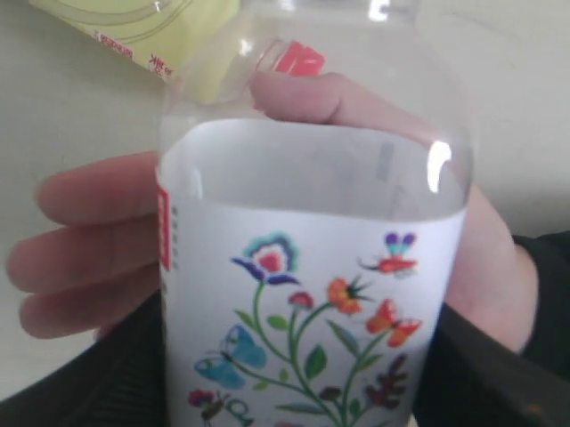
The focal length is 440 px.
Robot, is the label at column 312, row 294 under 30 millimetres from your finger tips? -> nope
